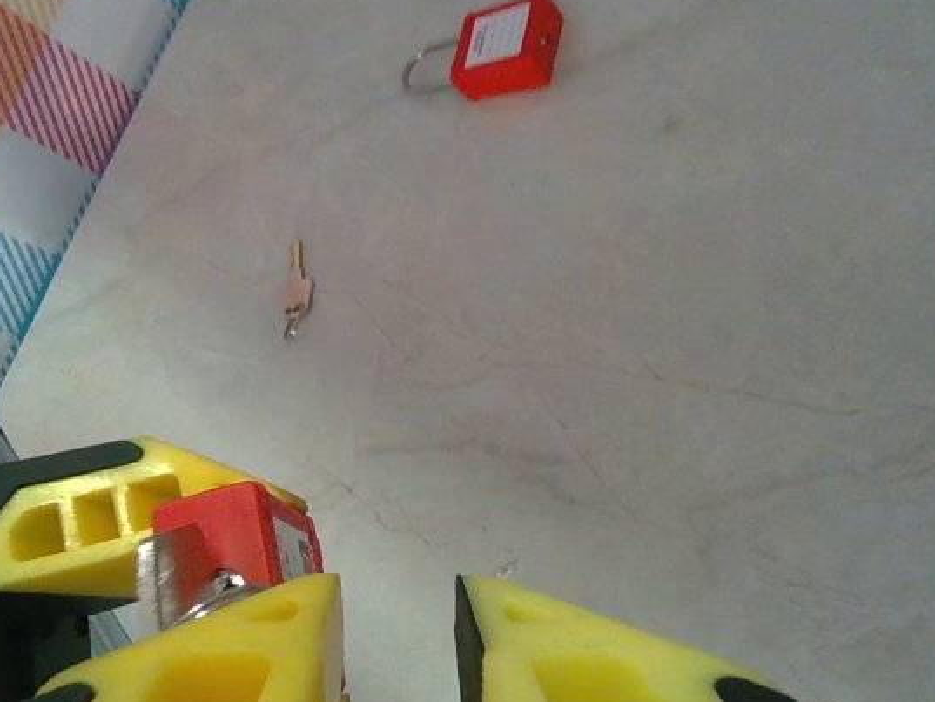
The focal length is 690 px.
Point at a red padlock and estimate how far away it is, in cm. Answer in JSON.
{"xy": [507, 46], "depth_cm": 31.3}
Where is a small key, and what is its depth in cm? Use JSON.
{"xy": [298, 288], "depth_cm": 38.6}
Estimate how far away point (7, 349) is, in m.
0.65
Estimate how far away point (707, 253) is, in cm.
24.8
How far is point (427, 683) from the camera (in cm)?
26.7
